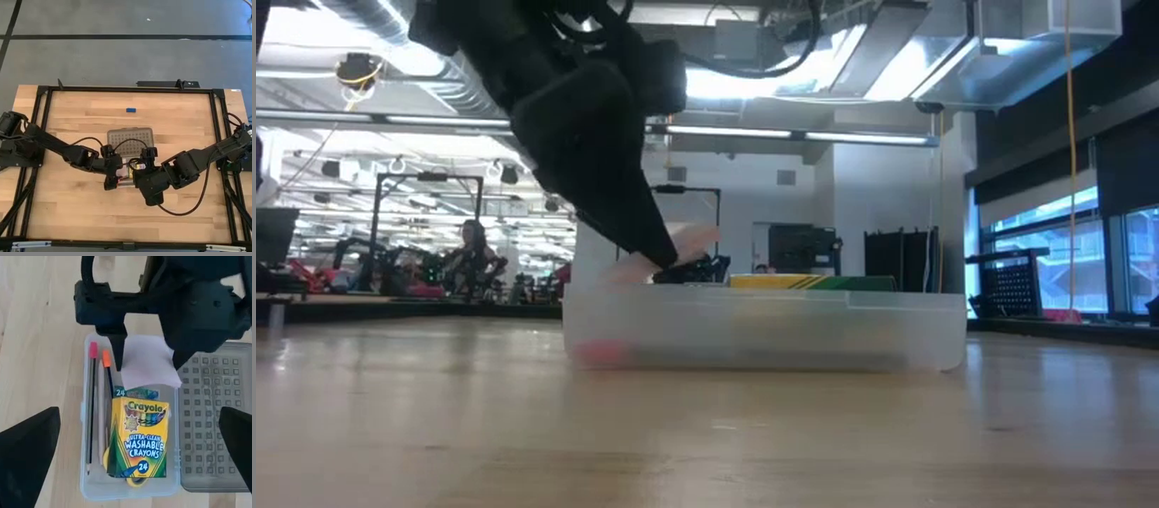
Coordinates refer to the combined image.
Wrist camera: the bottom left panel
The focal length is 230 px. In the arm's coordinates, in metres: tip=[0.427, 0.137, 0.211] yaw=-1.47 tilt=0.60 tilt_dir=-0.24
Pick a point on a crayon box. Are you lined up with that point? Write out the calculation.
Crayon box: at (138, 433)
Where the gripper would land, going straight down: (92, 426)
Gap right in the picture: about 0.051 m
Gap up in the picture: about -0.009 m
Picture right, in the arm's axes = (cos(yaw), sin(yaw)) = (cos(-1.47), sin(-1.47)) = (0.101, -0.995)
Picture up, in the arm's axes = (-sin(yaw), cos(yaw)) = (0.995, 0.101)
Move = gap right * picture right + gap up * picture up = 0.051 * (0.101, -0.995) + (-0.009) * (0.995, 0.101) = (-0.004, -0.052) m
Goal = tip + move = (0.427, 0.137) + (-0.004, -0.052) = (0.423, 0.085) m
Distance to move = sqrt((-0.004)^2 + (-0.052)^2) = 0.052 m
Lined up (within 0.02 m)? 0.052 >= 0.02, so no
